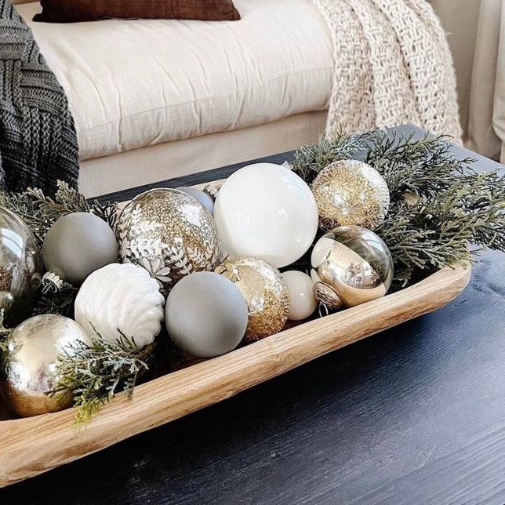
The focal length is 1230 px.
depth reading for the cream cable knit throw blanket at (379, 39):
3.3 metres
